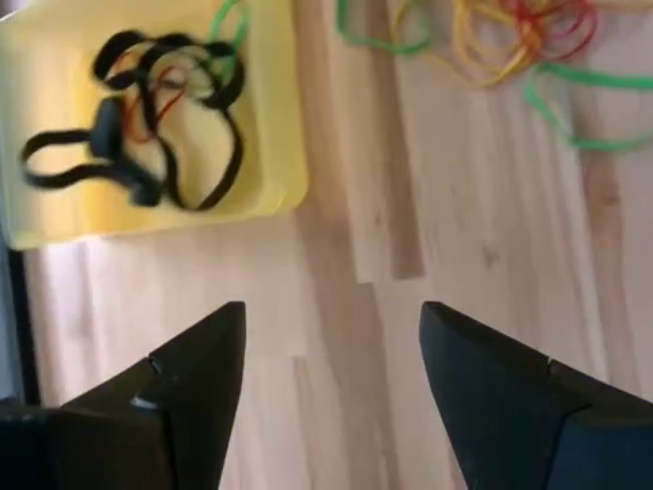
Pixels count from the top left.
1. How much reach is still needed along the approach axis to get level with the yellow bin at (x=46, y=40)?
roughly 32.1 centimetres
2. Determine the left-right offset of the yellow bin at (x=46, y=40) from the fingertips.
23.4 centimetres left
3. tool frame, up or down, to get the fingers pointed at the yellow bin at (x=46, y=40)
up
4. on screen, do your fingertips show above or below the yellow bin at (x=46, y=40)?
below
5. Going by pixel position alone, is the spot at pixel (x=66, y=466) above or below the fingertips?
below
